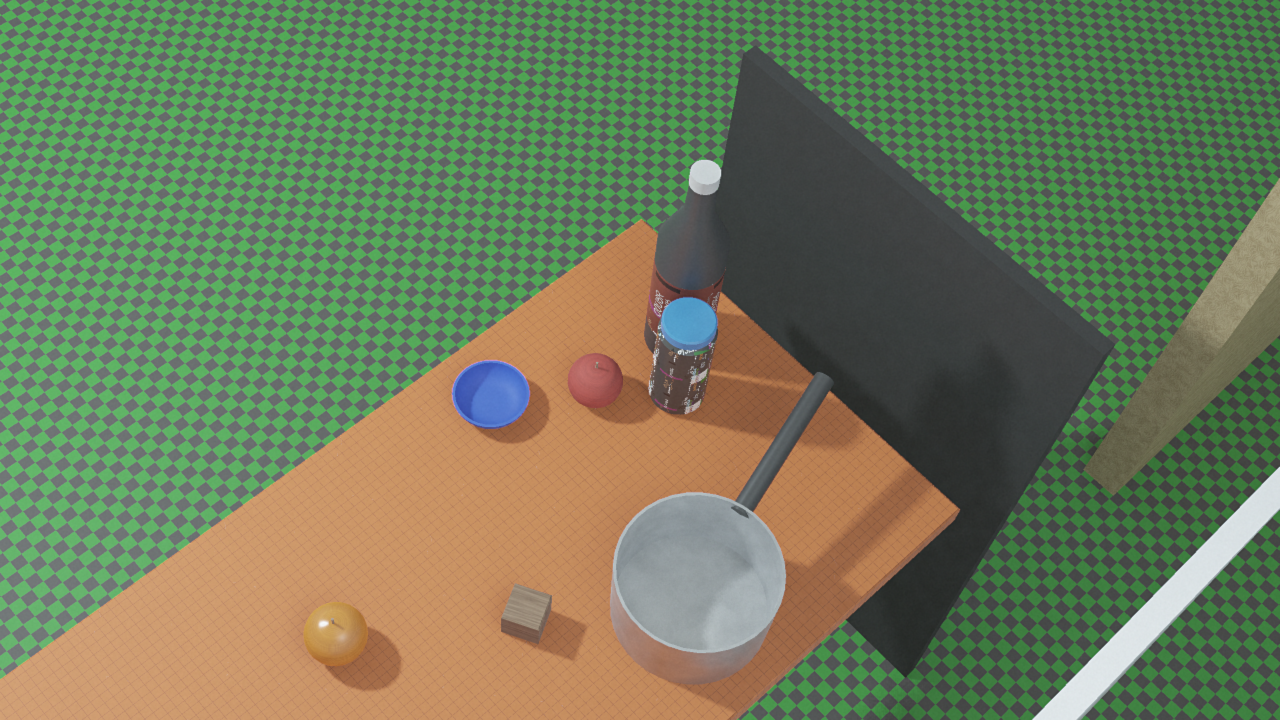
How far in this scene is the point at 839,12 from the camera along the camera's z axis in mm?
3164

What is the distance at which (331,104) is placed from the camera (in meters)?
2.954

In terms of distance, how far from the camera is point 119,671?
5.182ft

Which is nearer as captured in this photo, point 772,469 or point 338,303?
point 772,469

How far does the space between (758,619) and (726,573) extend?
59 mm

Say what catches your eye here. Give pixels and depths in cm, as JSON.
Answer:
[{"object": "jar", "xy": [683, 355], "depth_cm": 166.1}, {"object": "pot", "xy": [705, 571], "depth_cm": 167.5}]

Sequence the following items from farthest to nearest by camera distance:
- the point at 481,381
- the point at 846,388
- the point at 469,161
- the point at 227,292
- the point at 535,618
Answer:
the point at 469,161 → the point at 227,292 → the point at 846,388 → the point at 481,381 → the point at 535,618

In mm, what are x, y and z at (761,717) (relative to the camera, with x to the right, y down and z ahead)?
(182, 535, 2413)

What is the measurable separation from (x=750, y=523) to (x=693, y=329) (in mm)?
206

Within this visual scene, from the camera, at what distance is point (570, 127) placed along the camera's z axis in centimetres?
296.7

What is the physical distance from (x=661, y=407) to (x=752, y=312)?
430mm

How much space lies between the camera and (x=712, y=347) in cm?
167.1

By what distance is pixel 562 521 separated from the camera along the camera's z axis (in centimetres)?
169.7

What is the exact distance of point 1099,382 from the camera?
2764 millimetres

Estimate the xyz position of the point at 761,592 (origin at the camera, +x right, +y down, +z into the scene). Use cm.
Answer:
(12.6, 24.1, 166.8)

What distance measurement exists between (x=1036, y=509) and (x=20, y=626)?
5.228 ft

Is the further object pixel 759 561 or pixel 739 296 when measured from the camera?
pixel 739 296

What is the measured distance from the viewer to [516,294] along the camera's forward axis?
2.770 metres
